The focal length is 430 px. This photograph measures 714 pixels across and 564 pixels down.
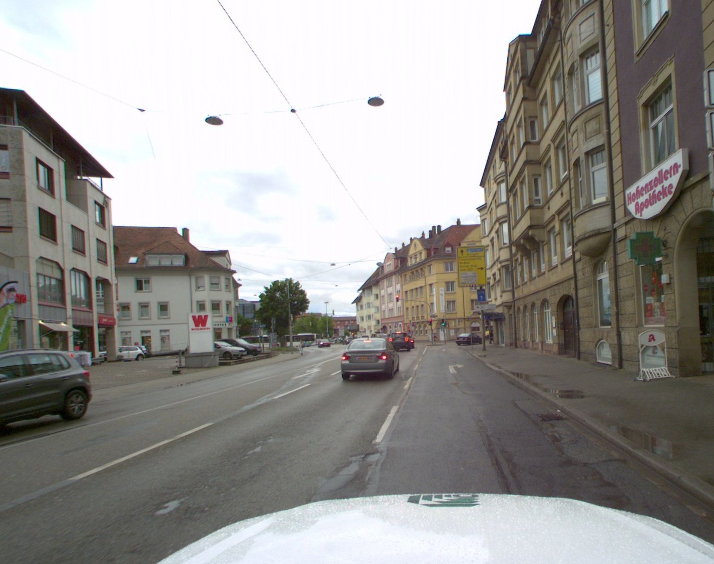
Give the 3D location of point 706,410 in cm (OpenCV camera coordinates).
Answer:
(555, 198, 586)

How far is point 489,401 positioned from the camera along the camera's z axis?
8.69 metres

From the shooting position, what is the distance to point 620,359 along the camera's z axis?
1222cm

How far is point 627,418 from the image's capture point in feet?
19.5

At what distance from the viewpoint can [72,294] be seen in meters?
35.4

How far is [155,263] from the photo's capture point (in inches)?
2445

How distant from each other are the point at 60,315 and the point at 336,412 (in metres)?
30.1

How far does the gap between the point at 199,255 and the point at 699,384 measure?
208 ft

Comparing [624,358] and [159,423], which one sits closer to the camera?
[159,423]

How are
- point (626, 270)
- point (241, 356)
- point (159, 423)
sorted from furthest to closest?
point (241, 356), point (626, 270), point (159, 423)

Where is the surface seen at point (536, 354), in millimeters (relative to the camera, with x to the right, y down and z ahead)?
(9396, 3687, 21119)

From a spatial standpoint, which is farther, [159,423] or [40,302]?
[40,302]

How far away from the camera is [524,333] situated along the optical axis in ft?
88.3

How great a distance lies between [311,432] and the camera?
682cm

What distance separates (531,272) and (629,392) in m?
17.7

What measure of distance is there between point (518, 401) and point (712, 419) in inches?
149

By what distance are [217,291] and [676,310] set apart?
58482mm

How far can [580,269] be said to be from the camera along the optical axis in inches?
627

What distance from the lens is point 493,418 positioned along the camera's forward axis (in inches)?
277

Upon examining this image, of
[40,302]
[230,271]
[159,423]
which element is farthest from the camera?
[230,271]

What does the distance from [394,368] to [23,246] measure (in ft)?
81.9

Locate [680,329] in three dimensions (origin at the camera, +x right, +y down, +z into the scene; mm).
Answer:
(7681, 1067, 9057)

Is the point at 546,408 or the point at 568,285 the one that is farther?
the point at 568,285
